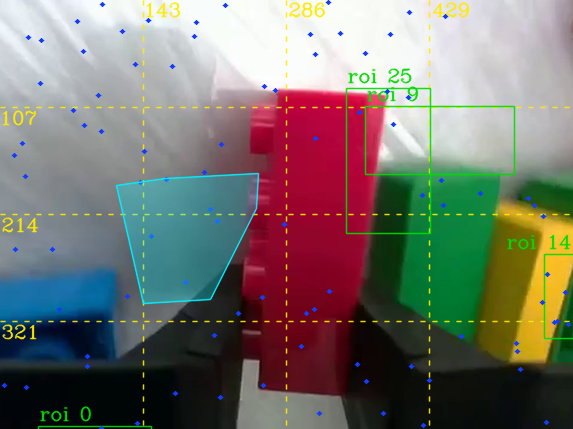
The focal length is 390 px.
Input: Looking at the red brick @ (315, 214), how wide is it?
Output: 25 millimeters
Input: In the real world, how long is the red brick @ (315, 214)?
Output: 63 millimeters
